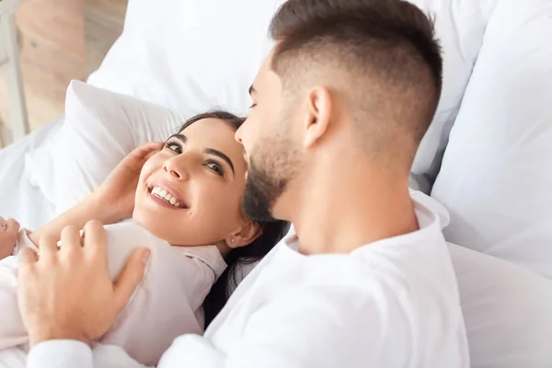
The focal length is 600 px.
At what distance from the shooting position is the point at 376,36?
0.77 meters

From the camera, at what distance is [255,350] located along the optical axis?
2.31 ft

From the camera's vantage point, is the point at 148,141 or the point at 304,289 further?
the point at 148,141

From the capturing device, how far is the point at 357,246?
2.61 ft

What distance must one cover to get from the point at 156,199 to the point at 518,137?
663mm

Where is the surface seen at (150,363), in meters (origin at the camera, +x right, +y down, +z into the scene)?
(-0.21, 0.30, 1.00)

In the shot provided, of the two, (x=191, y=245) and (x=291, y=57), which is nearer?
(x=291, y=57)

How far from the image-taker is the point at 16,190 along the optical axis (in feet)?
4.82

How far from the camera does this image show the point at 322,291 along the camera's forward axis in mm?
731

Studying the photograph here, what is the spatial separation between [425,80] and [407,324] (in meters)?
0.31

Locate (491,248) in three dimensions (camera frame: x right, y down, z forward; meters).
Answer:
(0.38, 0.12, 1.07)

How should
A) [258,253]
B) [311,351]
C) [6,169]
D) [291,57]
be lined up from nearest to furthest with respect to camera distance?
1. [311,351]
2. [291,57]
3. [258,253]
4. [6,169]

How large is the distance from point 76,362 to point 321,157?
43 cm

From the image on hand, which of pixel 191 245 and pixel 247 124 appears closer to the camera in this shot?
pixel 247 124

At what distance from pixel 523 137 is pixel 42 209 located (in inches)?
42.5

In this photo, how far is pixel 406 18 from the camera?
2.56 ft

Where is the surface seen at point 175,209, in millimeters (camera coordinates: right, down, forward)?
(-189, 48, 1124)

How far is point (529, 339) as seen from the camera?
0.92 m

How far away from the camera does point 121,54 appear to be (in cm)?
164

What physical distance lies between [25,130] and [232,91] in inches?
36.0

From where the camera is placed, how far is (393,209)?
0.79 meters

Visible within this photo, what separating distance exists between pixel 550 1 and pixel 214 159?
0.68 m

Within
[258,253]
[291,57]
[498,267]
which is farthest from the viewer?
[258,253]
